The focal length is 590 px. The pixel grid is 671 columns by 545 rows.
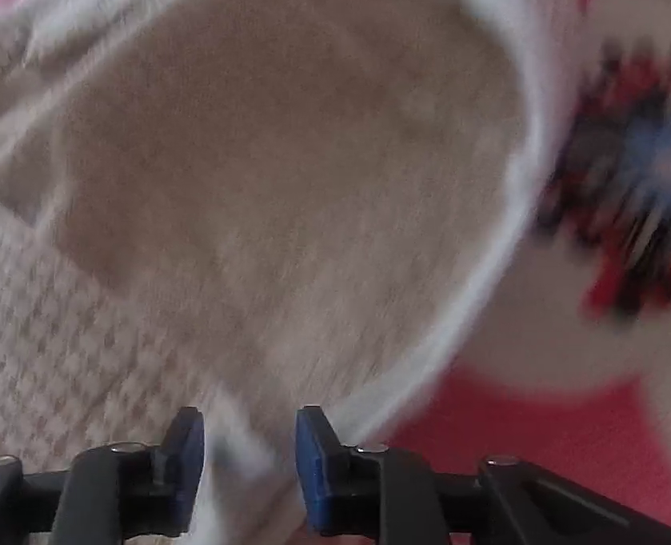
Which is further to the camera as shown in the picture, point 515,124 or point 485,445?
point 515,124

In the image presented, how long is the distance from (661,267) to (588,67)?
0.08 metres

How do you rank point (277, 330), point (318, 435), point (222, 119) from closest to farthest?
point (318, 435)
point (277, 330)
point (222, 119)

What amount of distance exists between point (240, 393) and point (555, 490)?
107 millimetres

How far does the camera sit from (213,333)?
18.2 cm

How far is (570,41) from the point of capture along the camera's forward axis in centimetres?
18.1

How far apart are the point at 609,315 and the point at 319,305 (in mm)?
85

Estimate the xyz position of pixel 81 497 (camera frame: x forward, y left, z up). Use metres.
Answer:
(0.071, 0.034, -0.031)

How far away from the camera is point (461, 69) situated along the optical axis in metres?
0.21

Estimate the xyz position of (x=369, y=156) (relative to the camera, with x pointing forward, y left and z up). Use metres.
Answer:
(0.204, -0.012, 0.040)

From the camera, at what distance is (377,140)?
0.21 metres

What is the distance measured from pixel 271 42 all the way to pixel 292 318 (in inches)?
4.75

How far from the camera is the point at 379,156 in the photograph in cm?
20.4

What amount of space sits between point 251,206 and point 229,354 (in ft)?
0.18

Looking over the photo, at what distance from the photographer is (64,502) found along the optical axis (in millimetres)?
70

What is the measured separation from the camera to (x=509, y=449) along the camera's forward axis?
147mm

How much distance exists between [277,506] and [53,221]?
0.501 feet

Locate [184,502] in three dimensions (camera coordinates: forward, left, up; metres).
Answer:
(0.084, 0.022, -0.035)

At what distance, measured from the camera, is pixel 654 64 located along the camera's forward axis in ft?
0.60

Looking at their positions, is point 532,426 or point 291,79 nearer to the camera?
point 532,426

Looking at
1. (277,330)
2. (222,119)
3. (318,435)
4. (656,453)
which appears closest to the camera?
(318,435)

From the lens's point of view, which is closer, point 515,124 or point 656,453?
point 656,453

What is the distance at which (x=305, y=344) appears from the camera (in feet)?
0.57
